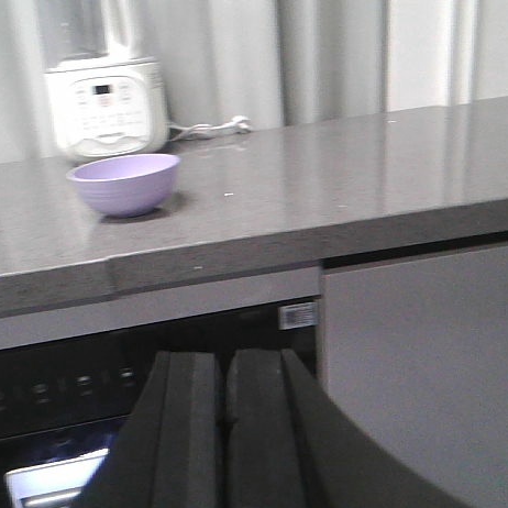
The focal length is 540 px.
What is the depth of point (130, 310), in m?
0.585
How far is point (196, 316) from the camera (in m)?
0.602
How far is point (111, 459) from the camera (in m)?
0.081
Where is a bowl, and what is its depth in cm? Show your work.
Pixel: (122, 187)
Opposite edges: (79, 194), (174, 177)
Size in the image = √((174 - 79)² + (194 - 177)²) = 97 px
Real size ≈ 11.4 cm
Distance = focal length · real size / size in the image = 540 · 11.4 / 97 = 63.5 cm
